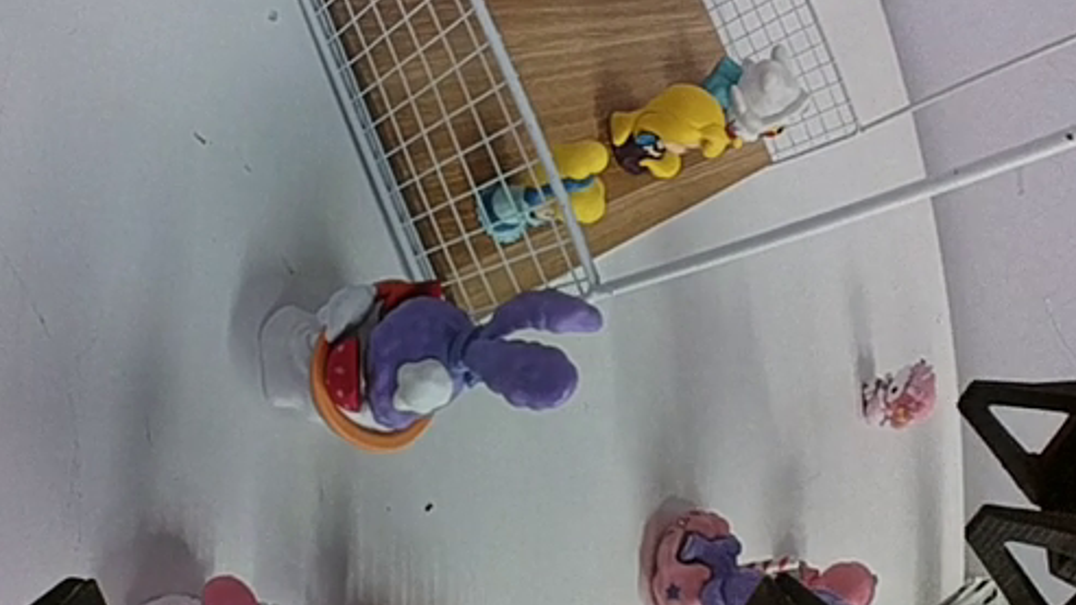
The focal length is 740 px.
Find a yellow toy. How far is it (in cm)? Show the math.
Position in the image: (651, 136)
Endpoints: (654, 98), (682, 160)
Apparent size = sqrt((682 - 654)^2 + (160 - 98)^2) = 68 px
Real size: about 3.2 cm
Depth = focal length * real size / apparent size = 740 * 3.2 / 68 = 34.8 cm
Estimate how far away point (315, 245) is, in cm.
26.4
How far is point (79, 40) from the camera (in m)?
0.23
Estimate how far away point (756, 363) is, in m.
0.41
